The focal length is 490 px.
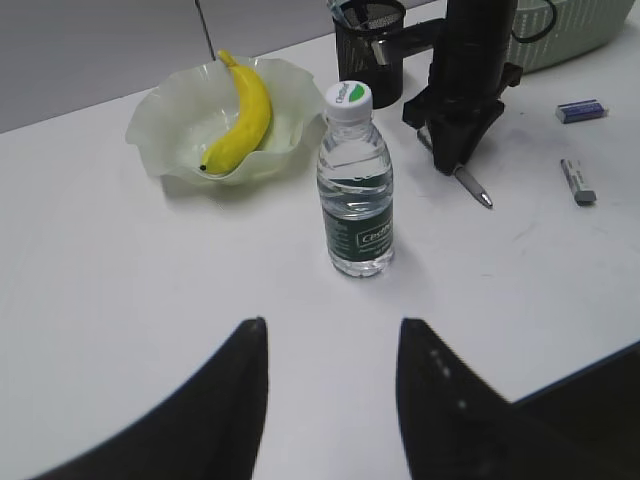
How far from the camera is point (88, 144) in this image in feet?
2.03

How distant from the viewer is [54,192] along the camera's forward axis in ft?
1.85

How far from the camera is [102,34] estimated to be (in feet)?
2.06

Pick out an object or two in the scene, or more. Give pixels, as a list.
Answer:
- black mesh pen holder [365,46]

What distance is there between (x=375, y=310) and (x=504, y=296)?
0.10m

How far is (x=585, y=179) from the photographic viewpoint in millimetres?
471

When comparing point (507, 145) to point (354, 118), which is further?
point (507, 145)

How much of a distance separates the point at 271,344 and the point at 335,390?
0.215ft

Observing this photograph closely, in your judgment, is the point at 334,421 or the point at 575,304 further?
the point at 575,304

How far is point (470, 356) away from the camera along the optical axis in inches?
14.70

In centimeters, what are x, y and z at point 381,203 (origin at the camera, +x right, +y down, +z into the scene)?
(4.7, -1.4, 37.2)

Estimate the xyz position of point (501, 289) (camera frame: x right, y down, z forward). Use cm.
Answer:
(15.0, 5.6, 40.9)

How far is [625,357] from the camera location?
369mm

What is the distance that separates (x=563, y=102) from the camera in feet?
1.84

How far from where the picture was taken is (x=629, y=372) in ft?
1.20

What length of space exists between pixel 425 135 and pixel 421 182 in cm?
7.2

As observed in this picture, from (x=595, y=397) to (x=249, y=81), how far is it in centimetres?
46.6

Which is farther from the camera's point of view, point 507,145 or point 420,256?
point 507,145
